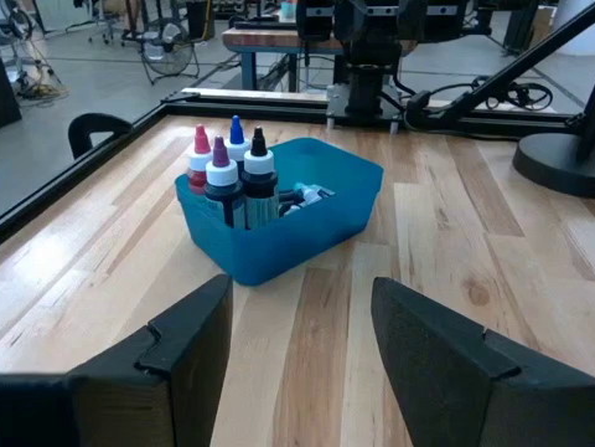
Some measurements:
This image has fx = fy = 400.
Could you work out how far sideways the hand needs to shift to line up with the blue container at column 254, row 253?
a. right 2.6 centimetres
b. left 2.6 centimetres
b

Looking at the image, how far left or right of the fingertips is the pink-topped bottle at column 200, row 155?
a. right 7.8 centimetres
b. left 7.8 centimetres
b

I need the approach-axis distance from the fingertips to the blue container.
a. 13.0 centimetres
b. 7.9 centimetres
c. 4.9 centimetres
d. 21.2 centimetres
d

